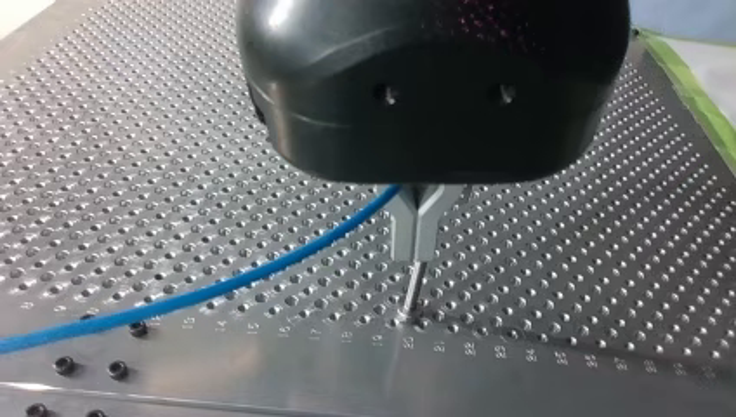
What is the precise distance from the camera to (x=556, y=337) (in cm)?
35.6

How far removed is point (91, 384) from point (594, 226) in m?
0.388

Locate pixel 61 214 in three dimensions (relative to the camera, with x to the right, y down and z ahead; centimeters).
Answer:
(-23.4, -0.8, 39.6)

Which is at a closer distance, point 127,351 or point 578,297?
point 127,351

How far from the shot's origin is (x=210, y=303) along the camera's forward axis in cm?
34.7

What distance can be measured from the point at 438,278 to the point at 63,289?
0.251 m

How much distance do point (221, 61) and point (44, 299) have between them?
357mm

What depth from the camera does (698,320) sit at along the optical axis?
0.382 meters

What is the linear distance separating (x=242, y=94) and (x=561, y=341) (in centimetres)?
39.4

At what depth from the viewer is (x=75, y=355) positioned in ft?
1.010

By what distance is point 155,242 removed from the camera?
1.256 feet

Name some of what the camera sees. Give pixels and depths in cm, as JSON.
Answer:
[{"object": "post", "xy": [414, 291], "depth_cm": 33.9}]

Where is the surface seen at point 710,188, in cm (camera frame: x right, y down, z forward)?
(32.7, -3.5, 51.4)

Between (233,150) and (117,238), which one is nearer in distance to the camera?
(117,238)

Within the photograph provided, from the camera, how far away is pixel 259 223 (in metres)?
0.409

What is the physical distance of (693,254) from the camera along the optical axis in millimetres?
436

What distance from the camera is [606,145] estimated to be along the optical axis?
555mm

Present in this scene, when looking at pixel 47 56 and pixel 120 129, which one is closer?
pixel 120 129
